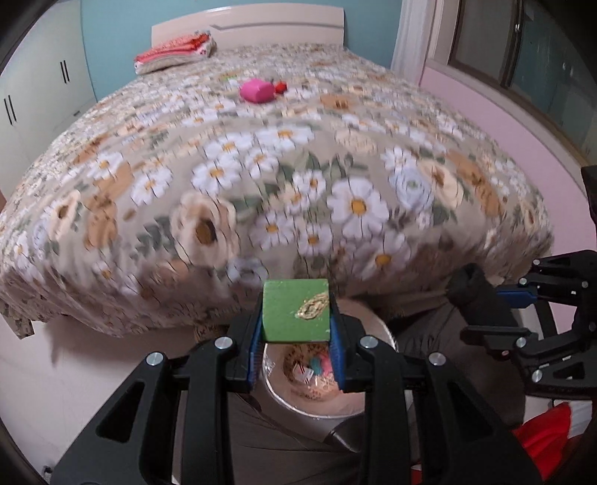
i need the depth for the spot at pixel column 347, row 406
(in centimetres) Approx. 37.5 cm
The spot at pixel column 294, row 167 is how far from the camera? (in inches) Approx. 10.7 in
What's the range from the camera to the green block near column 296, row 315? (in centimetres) Approx. 9.6 cm
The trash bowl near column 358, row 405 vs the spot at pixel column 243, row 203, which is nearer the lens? The spot at pixel column 243, row 203
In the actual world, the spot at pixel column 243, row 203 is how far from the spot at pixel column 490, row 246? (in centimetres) Approx. 40.1 cm
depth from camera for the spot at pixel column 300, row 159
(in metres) Approx. 0.276 m
